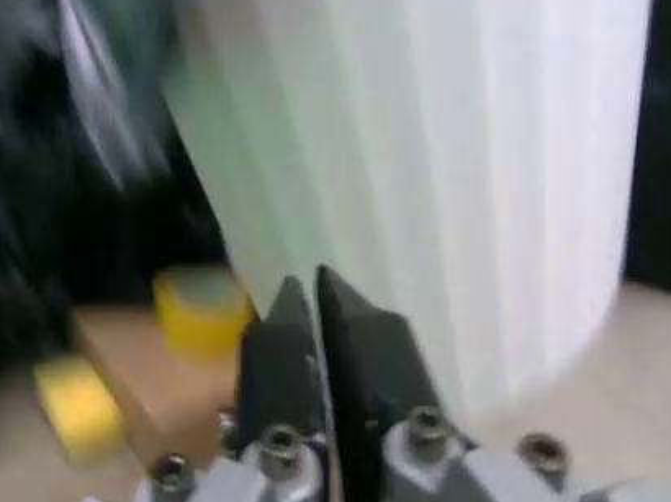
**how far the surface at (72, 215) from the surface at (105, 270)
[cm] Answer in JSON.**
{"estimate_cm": 7.5}

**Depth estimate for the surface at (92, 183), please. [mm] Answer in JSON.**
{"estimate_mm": 712}

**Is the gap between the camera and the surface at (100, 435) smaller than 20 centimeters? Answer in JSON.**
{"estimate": false}

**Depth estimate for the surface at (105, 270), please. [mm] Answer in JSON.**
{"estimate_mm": 706}

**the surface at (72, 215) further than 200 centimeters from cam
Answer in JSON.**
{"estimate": false}

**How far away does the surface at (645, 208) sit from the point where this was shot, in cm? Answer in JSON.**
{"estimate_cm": 43.7}

